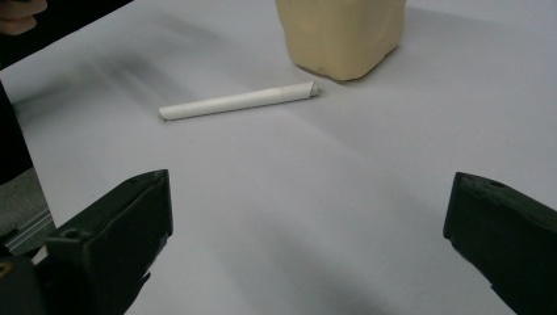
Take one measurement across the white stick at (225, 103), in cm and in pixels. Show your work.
Actual span ≈ 14.4 cm
Endpoints: (159, 115), (318, 88)
Span in the image = √((318 - 159)² + (115 - 88)²) = 161 px
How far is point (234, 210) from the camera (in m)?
0.19
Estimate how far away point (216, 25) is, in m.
0.36
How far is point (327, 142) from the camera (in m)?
0.20
